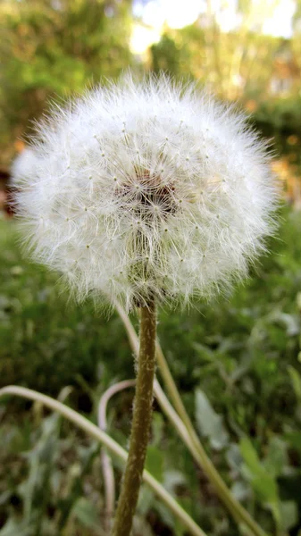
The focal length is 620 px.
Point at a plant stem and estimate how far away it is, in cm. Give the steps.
Position in the image: (106, 456)
Endpoints: (106, 533), (113, 385)
Size in the image = √((113 − 106)² + (533 − 385)²) = 148 px
Physical size ≈ 5.0 cm
Depth = focal length × physical size ÷ size in the image = 620 × 5.0 ÷ 148 = 20.9 cm
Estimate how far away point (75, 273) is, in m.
0.14
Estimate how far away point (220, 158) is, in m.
0.14
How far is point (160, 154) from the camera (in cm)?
14.1
